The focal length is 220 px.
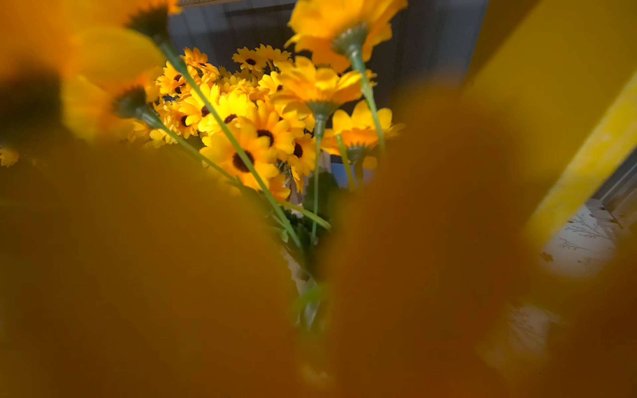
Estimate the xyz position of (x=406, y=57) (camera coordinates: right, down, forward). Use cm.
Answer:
(18.0, -23.7, 41.1)

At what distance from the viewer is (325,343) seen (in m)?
0.067

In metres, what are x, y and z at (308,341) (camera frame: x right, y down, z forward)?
(0.000, 0.044, 0.073)

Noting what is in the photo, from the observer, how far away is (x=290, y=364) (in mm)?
65

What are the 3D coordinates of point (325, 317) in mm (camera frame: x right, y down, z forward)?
(5, 31, 61)

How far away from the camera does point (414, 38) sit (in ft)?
1.283

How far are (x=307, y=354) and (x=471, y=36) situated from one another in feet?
1.618

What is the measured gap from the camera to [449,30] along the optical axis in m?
0.371

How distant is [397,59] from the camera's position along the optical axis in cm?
41.8

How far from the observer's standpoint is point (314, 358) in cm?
6.7

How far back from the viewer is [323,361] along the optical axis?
6.5 cm

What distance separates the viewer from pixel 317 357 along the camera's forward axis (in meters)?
0.066

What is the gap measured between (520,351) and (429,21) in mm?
463

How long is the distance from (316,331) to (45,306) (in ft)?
0.201

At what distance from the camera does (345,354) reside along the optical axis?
0.061 metres
